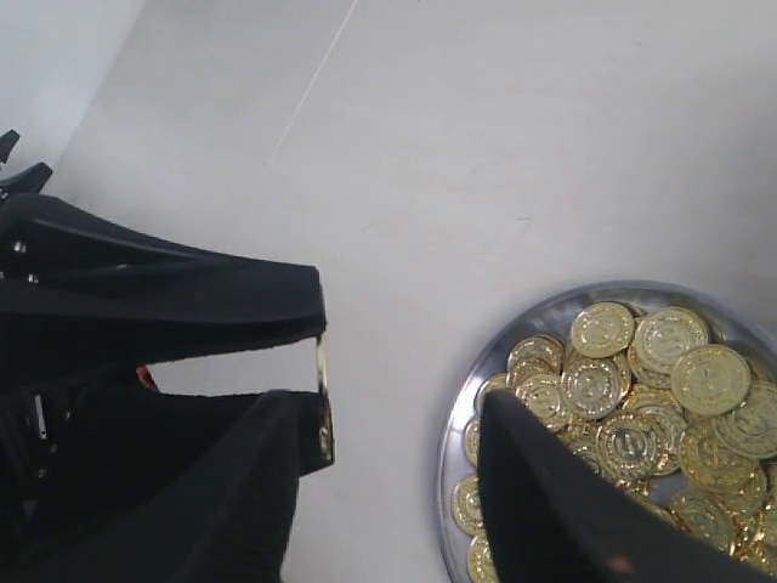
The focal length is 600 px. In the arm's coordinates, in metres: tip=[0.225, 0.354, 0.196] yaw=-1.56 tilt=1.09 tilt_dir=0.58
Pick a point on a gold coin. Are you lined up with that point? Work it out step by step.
Gold coin: pixel (710, 377)
Going straight down, the gripper lands at: (748, 515)
Error right in the picture ≈ 0.000 m
Error up in the picture ≈ 0.060 m
Picture right, in the arm's axes = (cos(yaw), sin(yaw)) = (cos(-1.56), sin(-1.56)) = (0.011, -1.000)
Picture up, in the arm's axes = (-sin(yaw), cos(yaw)) = (1.000, 0.011)
Move = error right × picture right + error up × picture up = 0.000 × (0.011, -1.000) + 0.060 × (1.000, 0.011) = (0.060, 0.001) m
New position = tip + move = (0.225, 0.354) + (0.060, 0.001) = (0.285, 0.355) m
Length of the move = √(0.060² + 0.001²) = 0.060 m
Lined up (within 0.02 m)? 0.060 ≥ 0.02, so no
